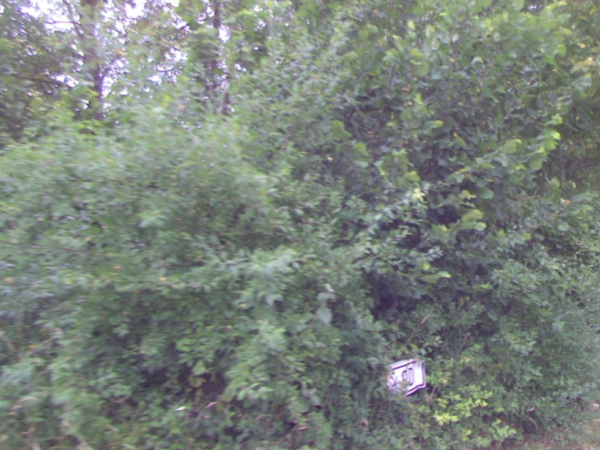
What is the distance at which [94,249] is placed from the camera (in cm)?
354

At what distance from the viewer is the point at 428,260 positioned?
4.07 metres

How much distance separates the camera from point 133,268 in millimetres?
3055

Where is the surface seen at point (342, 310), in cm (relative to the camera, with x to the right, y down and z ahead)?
(27, 52, 379)

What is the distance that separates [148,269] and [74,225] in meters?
0.53

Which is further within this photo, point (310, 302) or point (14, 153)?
point (310, 302)

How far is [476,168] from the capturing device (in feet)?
13.5

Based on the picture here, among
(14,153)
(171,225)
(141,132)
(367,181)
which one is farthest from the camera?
(367,181)

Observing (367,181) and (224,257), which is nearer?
(224,257)

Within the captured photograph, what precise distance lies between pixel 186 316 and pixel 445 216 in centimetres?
223

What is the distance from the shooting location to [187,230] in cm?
331

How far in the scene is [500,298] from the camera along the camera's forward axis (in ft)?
14.7

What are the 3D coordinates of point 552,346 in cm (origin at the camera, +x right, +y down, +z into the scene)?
(202, 93, 466)

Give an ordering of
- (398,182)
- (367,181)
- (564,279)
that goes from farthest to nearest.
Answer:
(564,279) > (367,181) > (398,182)

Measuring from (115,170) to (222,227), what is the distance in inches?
25.8

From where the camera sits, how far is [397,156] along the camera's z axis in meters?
3.81

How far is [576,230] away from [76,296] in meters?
4.64

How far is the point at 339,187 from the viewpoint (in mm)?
3933

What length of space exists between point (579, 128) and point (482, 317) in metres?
2.56

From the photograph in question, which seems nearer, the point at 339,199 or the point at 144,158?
the point at 144,158

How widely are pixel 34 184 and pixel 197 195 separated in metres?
0.77

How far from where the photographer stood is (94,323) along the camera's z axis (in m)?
2.98

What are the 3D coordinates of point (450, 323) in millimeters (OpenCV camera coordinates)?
(1111, 699, 4356)
